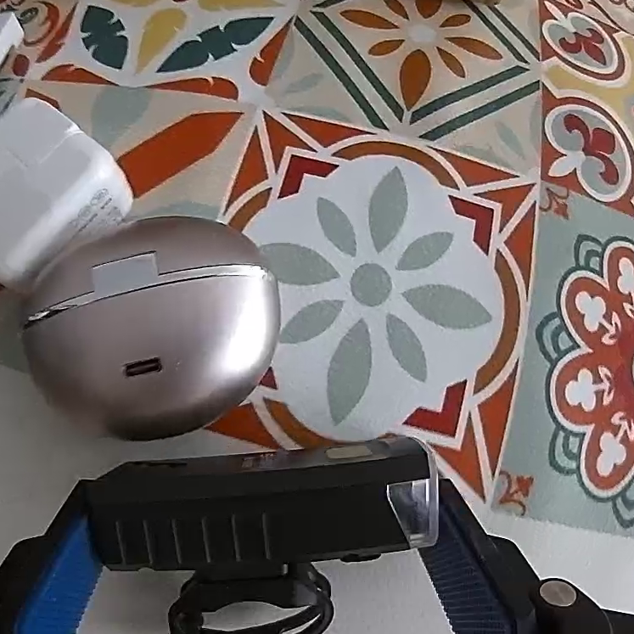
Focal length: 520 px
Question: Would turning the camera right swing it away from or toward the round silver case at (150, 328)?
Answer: Away from

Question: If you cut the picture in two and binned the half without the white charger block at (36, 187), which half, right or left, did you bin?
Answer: Right

